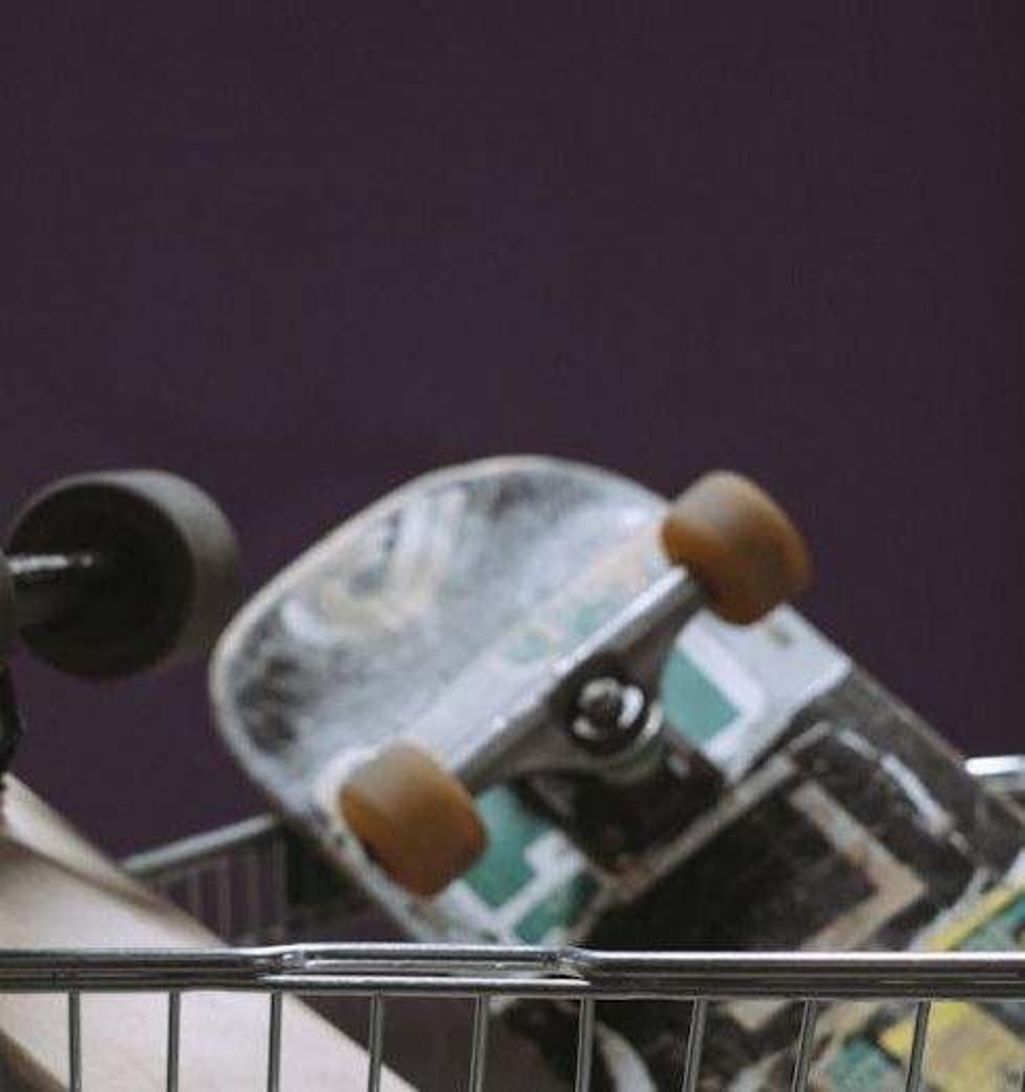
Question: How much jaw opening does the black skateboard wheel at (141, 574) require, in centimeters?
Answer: 7.1

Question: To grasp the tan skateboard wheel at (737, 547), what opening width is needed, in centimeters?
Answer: 5.3

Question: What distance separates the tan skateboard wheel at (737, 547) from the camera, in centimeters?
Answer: 110.1

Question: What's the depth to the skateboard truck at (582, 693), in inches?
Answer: 43.6

